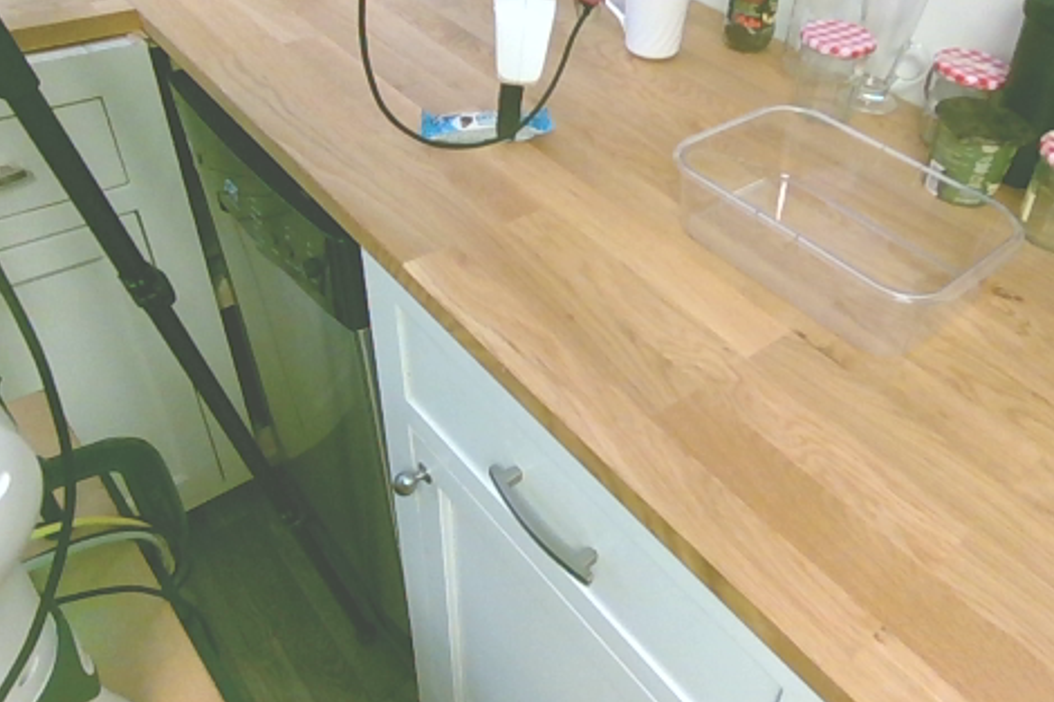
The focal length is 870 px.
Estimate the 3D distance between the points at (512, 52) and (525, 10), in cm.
3.7
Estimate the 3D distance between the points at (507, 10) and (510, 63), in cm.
4.4
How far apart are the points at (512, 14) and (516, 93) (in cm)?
11.7
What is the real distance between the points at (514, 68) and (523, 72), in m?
0.008
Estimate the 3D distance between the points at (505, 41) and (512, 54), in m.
0.013
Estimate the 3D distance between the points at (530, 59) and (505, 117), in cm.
12.0
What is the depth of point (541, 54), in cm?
73.7
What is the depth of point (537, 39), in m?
0.729
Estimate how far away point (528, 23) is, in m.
0.722
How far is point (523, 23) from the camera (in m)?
0.721
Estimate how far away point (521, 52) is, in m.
0.733
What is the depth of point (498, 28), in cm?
72.0
